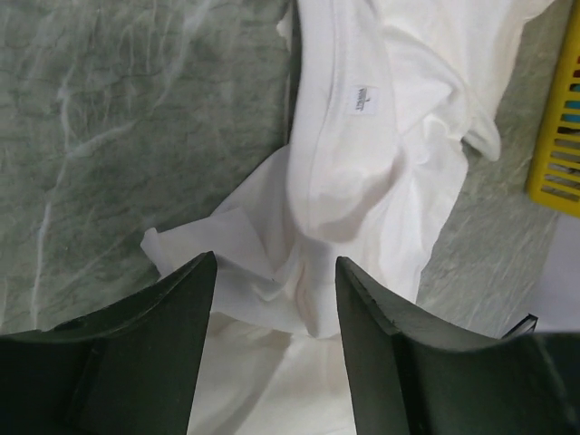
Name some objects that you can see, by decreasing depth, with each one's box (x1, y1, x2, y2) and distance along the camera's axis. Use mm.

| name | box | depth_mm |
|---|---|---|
| yellow plastic basket | [527, 1, 580, 217] | 426 |
| white cloth garment | [142, 0, 550, 337] | 213 |

